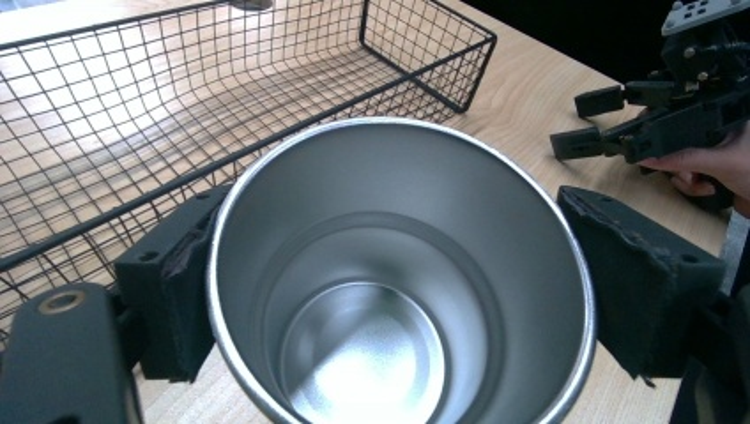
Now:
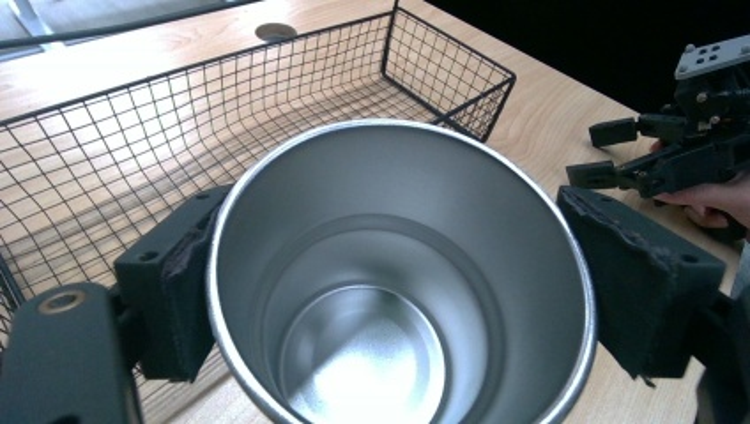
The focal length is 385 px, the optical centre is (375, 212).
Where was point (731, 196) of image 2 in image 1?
[719, 160]
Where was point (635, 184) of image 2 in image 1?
[621, 149]
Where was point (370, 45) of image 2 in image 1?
[346, 10]
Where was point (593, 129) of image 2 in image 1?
[578, 99]
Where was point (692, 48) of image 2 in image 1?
[680, 5]
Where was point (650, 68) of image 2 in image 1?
[639, 46]
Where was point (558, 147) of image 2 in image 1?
[542, 117]
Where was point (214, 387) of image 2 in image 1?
hidden
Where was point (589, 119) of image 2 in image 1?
[575, 90]
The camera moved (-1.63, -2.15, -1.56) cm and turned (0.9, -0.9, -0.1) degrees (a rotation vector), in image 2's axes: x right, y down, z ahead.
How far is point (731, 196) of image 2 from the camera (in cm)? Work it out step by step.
Same point in image 1: (719, 160)
Lens distortion: small
Without the rotation = (719, 160) rotated by (-0.9, 0.9, 0.1) degrees = (729, 166)
Parallax in y = 166 - 196 = -30 px
Pixels from centre = 166 - 212 = -46 px
Depth = (focal length · move down - pixels from centre · move ahead) / parallax = (385 · (-2.15) - (-46) · (-1.56)) / (-30) = (-827.75 - 71.76) / (-30) = -899.51 / (-30) = 30.0 cm
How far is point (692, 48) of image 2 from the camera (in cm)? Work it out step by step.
Same point in image 1: (680, 5)
Lens distortion: small
Without the rotation = (680, 5) rotated by (-0.9, 0.9, 0.1) degrees = (688, 11)
Parallax in y = 11 - 48 = -37 px
Pixels from centre = 11 - 212 = -201 px
Depth = (focal length · move down - pixels from centre · move ahead) / parallax = (385 · (-2.15) - (-201) · (-1.56)) / (-37) = (-827.75 - 313.56) / (-37) = -1141.31 / (-37) = 30.8 cm
